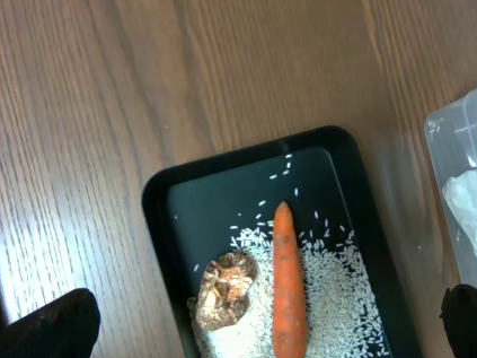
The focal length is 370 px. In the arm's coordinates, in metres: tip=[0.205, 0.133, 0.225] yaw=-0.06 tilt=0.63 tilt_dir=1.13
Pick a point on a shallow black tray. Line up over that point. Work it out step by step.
Shallow black tray: pixel (213, 189)
Going straight down, the gripper lands at: (201, 247)
Gap right in the image ≈ 0.009 m
Gap up in the image ≈ 0.051 m
Image right, in the arm's axes = (cos(yaw), sin(yaw)) = (cos(-0.06), sin(-0.06)) = (0.998, -0.060)
Image up, in the arm's axes = (-sin(yaw), cos(yaw)) = (0.060, 0.998)
Move = gap right × image right + gap up × image up = 0.009 × (0.998, -0.060) + 0.051 × (0.060, 0.998) = (0.012, 0.050) m
Target = tip + move = (0.205, 0.133) + (0.012, 0.050) = (0.217, 0.183) m
Distance to move = √(0.012² + 0.050²) = 0.051 m
Already lined up (within 0.02 m)? 0.051 ≥ 0.02, so no
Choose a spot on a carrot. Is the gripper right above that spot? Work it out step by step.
Carrot: pixel (290, 311)
Going straight down, the gripper lands at: (201, 247)
Gap right in the image ≈ 0.072 m
Gap up in the image ≈ -0.052 m
Image right, in the arm's axes = (cos(yaw), sin(yaw)) = (cos(-0.06), sin(-0.06)) = (0.998, -0.060)
Image up, in the arm's axes = (-sin(yaw), cos(yaw)) = (0.060, 0.998)
Move = gap right × image right + gap up × image up = 0.072 × (0.998, -0.060) + (-0.052) × (0.060, 0.998) = (0.069, -0.056) m
Target = tip + move = (0.205, 0.133) + (0.069, -0.056) = (0.274, 0.077) m
Distance to move = √(0.069² + (-0.056)²) = 0.089 m
Lined up (within 0.02 m)? 0.089 ≥ 0.02, so no
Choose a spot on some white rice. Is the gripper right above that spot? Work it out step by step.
White rice: pixel (343, 316)
Going straight down, the gripper lands at: (201, 247)
Gap right in the image ≈ 0.131 m
Gap up in the image ≈ -0.065 m
Image right, in the arm's axes = (cos(yaw), sin(yaw)) = (cos(-0.06), sin(-0.06)) = (0.998, -0.060)
Image up, in the arm's axes = (-sin(yaw), cos(yaw)) = (0.060, 0.998)
Move = gap right × image right + gap up × image up = 0.131 × (0.998, -0.060) + (-0.065) × (0.060, 0.998) = (0.127, -0.073) m
Target = tip + move = (0.205, 0.133) + (0.127, -0.073) = (0.332, 0.060) m
Distance to move = √(0.127² + (-0.073)²) = 0.146 m
Lined up (within 0.02 m)? 0.146 ≥ 0.02, so no
